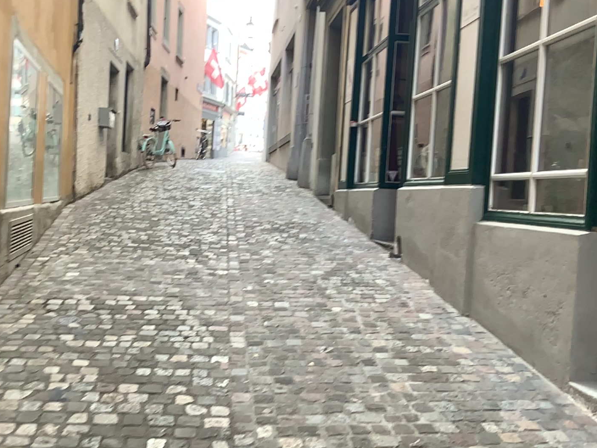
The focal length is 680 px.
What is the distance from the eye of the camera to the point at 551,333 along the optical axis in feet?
11.3

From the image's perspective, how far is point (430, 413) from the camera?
3.02 metres

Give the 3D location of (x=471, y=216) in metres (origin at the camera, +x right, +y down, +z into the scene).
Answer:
(1.12, -0.05, 4.49)

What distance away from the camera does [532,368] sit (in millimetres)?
3581

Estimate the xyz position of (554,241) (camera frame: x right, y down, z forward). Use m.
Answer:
(1.26, 0.09, 3.45)

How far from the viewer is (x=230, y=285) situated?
496cm

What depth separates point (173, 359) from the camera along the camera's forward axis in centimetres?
350

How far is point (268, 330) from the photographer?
4.03 metres

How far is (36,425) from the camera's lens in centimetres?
266

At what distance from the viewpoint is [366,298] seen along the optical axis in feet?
15.7

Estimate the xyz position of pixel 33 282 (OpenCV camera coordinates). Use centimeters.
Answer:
(-194, 43, 485)

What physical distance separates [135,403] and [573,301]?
2.08m

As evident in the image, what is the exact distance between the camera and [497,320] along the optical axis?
4.08 meters
